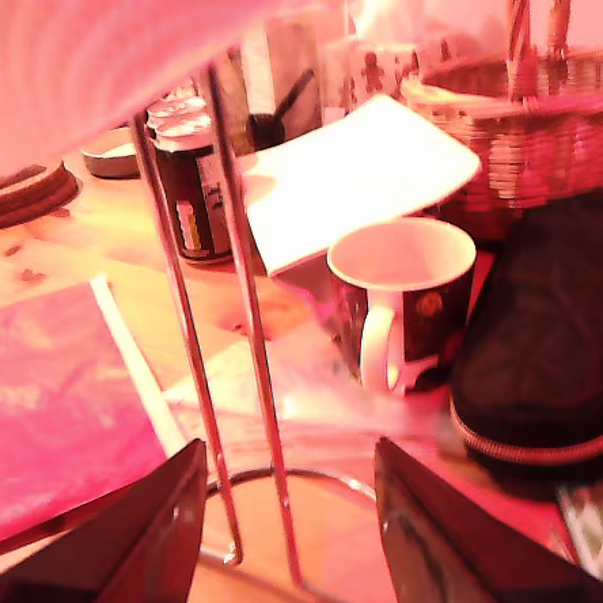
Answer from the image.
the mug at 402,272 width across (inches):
2.9
